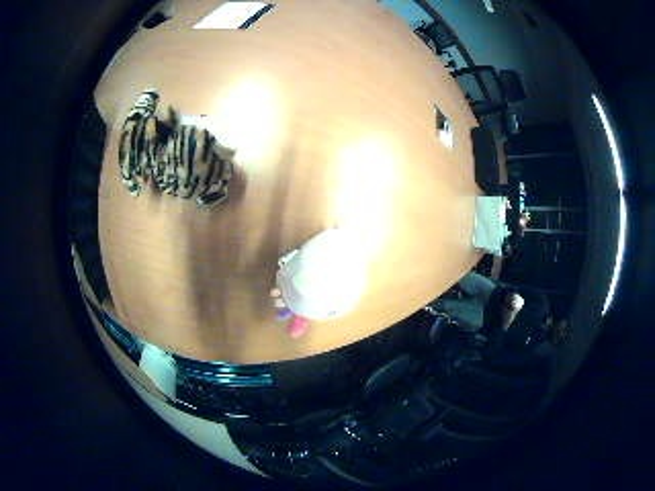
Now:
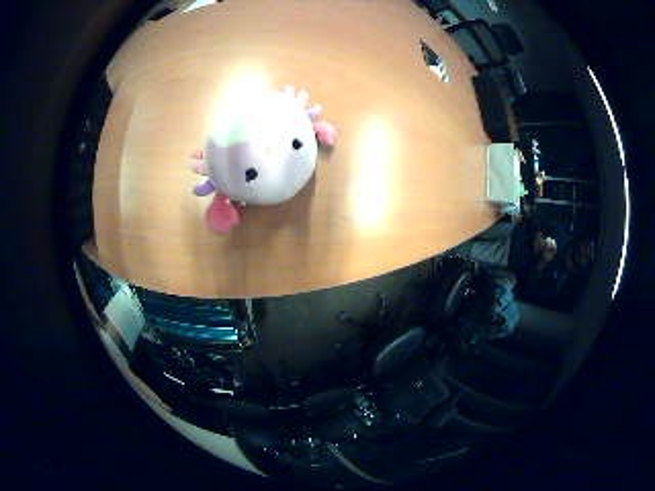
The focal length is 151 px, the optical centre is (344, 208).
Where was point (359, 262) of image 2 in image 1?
[370, 324]
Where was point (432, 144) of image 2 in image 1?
[432, 220]
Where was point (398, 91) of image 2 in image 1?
[412, 179]
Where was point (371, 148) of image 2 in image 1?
[388, 242]
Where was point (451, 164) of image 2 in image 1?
[444, 231]
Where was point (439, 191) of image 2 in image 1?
[431, 257]
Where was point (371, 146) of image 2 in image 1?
[388, 240]
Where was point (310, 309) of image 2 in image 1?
hidden
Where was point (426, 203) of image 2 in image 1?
[421, 270]
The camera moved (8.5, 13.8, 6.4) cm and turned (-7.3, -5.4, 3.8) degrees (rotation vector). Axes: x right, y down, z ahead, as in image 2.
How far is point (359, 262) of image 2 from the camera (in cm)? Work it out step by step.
In image 1: (370, 324)
Lens distortion: too large to triangulate
Estimated depth ≈ 28.2 cm
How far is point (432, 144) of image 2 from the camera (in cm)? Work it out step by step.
In image 1: (432, 220)
Lens distortion: too large to triangulate
Estimated depth ≈ 36.0 cm
